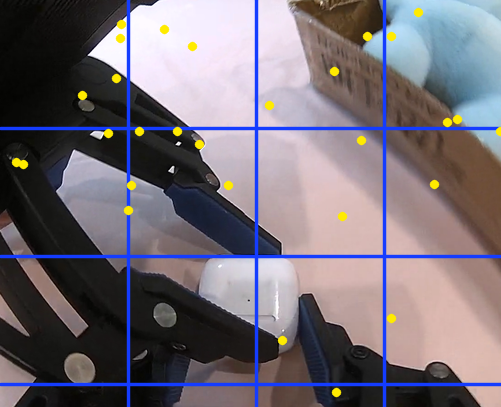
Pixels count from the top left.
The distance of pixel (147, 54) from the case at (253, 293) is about 306 mm.
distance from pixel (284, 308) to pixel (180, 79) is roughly 235 mm
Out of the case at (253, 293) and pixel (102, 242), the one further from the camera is pixel (102, 242).
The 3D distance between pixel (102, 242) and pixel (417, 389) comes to 183 mm.
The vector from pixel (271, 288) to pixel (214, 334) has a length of 46 mm.
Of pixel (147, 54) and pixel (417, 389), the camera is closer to pixel (417, 389).
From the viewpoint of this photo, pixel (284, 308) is 113 mm away.
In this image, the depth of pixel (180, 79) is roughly 255 mm.
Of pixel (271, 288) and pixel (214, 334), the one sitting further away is pixel (271, 288).
